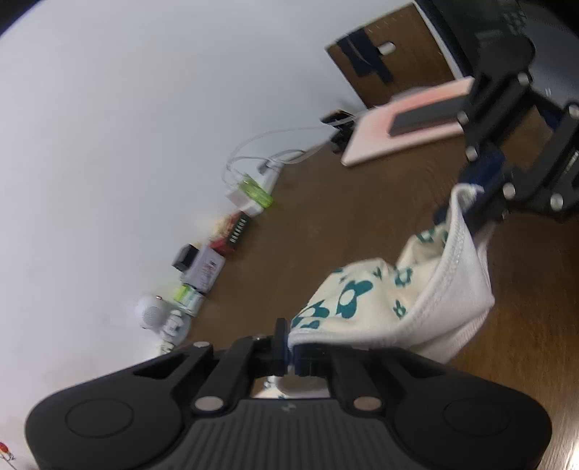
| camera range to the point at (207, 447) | 42 mm |
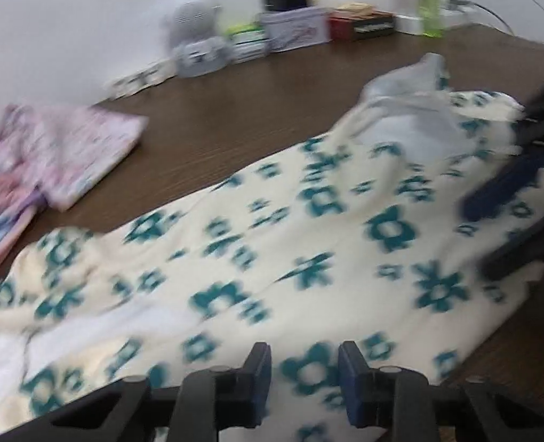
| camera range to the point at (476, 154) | 244 mm |
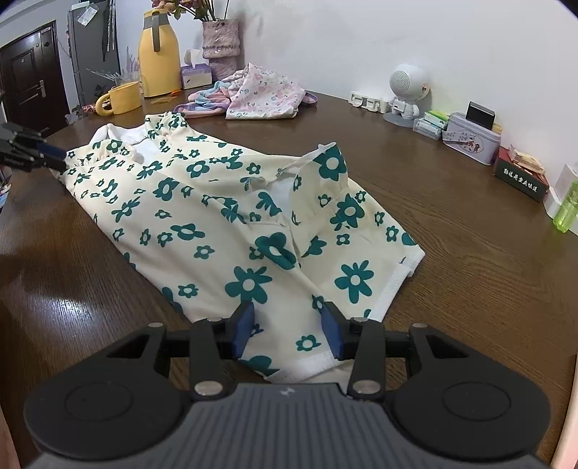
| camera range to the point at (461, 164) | 363 mm |
